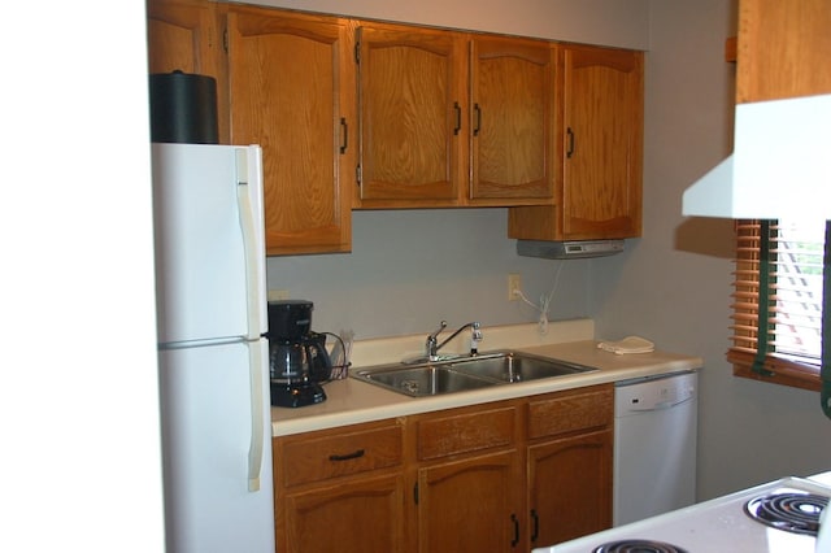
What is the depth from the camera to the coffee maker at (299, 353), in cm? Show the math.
Edge pixels: (296, 299), (302, 406)
Physical size parallel to the image plane: about 35.3 cm
Size in the image = sqrt((302 - 296)^2 + (406 - 299)^2) = 107 px
Focal length: about 840 px
Depth = focal length * physical size / size in the image = 840 * 35.3 / 107 = 277.1 cm
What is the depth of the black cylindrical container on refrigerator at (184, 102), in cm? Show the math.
Edge pixels: (180, 70), (180, 143)
Physical size parallel to the image plane: about 20.3 cm
Size in the image = 143 - 70 = 73 px
Depth = focal length * physical size / size in the image = 840 * 20.3 / 73 = 233.6 cm
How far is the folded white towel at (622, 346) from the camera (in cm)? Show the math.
Edge pixels: (597, 347), (654, 343)
Physical size parallel to the image plane: about 24.6 cm
Size in the image = sqrt((654 - 597)^2 + (347 - 343)^2) = 57 px
Depth = focal length * physical size / size in the image = 840 * 24.6 / 57 = 362.5 cm
